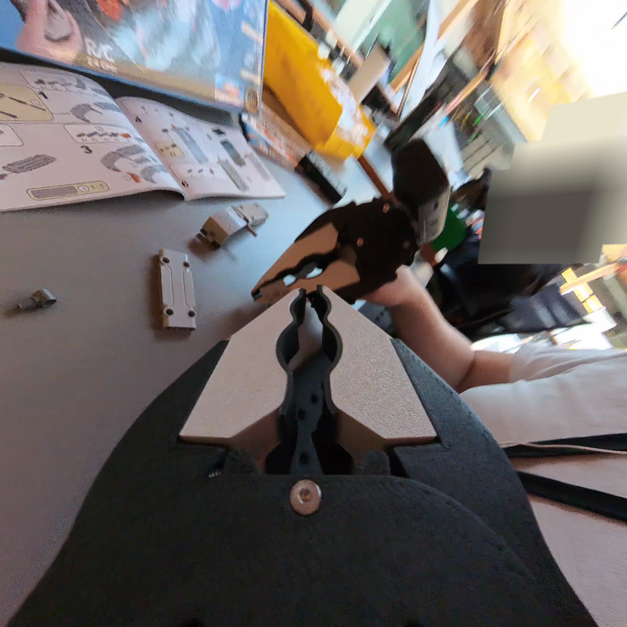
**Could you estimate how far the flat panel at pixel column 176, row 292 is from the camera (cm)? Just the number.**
21.0

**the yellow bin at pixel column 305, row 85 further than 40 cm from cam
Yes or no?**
Yes.

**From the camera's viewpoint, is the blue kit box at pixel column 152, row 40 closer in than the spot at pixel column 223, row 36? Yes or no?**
Yes.

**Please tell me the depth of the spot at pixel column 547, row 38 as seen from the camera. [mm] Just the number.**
4446

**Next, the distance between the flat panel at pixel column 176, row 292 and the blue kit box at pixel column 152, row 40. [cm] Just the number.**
25.4

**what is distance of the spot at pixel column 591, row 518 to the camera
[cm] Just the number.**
17.5

